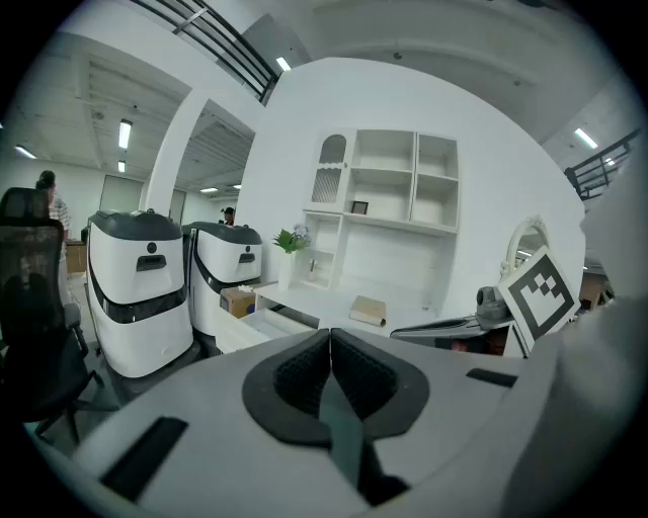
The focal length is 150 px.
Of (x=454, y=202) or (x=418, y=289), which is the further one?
(x=418, y=289)

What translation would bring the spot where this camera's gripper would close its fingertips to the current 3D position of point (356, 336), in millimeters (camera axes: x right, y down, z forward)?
(12, -1, -17)

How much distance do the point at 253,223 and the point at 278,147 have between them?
0.87 m

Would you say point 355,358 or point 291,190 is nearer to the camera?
point 355,358

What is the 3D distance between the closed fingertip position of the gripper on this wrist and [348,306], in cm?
71.7

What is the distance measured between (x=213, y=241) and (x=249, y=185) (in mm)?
971

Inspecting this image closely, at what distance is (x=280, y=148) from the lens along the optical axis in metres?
1.39

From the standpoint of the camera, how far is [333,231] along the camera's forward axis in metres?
1.22

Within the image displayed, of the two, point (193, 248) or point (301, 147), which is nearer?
point (193, 248)

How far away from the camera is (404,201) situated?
1028mm

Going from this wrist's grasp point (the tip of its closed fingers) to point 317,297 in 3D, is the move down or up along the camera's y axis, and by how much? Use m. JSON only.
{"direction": "down", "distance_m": 0.173}

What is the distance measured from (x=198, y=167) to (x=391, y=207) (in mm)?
4408

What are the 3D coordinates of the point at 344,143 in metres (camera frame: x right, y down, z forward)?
(0.129, -0.790, 0.910)

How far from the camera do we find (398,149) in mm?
969

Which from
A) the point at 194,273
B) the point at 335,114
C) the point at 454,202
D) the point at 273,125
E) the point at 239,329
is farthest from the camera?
the point at 273,125

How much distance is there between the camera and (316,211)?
1.00m

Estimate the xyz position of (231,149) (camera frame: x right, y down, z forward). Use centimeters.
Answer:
(-176.2, -201.7, 222.8)

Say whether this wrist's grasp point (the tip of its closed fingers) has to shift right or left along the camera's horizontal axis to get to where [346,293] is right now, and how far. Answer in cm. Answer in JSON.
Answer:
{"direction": "right", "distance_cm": 12.7}

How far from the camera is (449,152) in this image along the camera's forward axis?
0.79 m

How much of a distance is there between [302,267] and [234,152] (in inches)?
113.73

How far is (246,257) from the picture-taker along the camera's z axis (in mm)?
1103

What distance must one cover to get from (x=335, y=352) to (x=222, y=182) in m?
5.03

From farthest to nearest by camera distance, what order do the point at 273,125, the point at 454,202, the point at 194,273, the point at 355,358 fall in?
1. the point at 273,125
2. the point at 194,273
3. the point at 454,202
4. the point at 355,358

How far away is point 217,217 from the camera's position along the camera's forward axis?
4.83 m

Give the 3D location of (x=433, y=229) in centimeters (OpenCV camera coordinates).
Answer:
(63.3, -16.6, 78.5)

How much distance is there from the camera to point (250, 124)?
4.713ft

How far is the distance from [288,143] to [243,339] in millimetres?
1738
